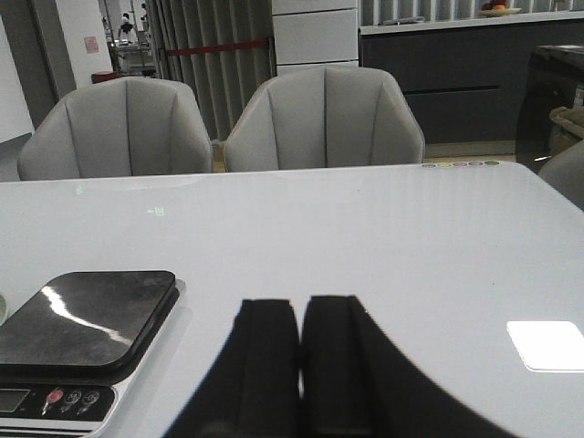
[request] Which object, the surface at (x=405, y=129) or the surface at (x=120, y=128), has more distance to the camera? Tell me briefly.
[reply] That's the surface at (x=120, y=128).
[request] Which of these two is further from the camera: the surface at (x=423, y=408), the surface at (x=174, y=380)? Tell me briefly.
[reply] Looks like the surface at (x=174, y=380).
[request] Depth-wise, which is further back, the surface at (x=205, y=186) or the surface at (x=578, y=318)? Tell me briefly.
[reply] That's the surface at (x=205, y=186).
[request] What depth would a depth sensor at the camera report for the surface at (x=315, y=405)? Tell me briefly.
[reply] The surface at (x=315, y=405) sits about 3.4 inches away.
